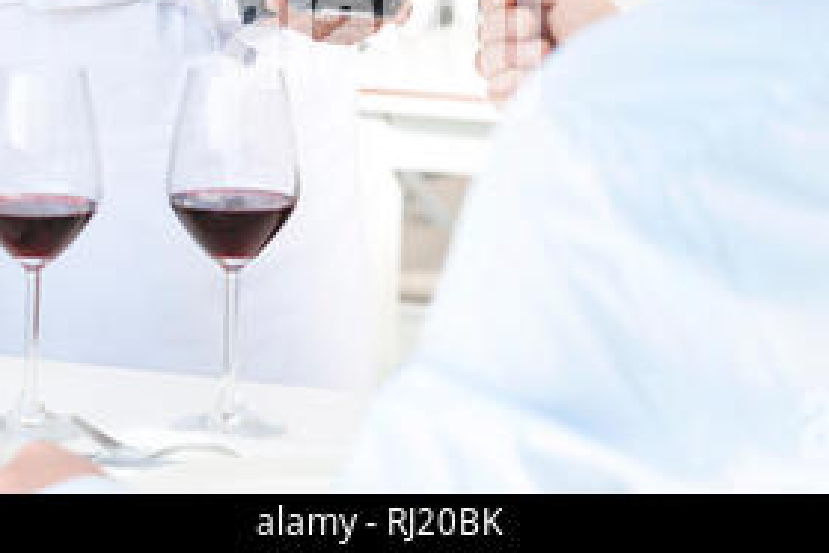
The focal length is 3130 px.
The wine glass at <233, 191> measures 8.8 cm across.
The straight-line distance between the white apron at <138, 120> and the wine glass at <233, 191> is 45.8 cm.
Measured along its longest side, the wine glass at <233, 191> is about 25.2 cm.
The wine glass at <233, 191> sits 210.8 cm from the camera.
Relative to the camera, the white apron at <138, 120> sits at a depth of 255.4 cm.
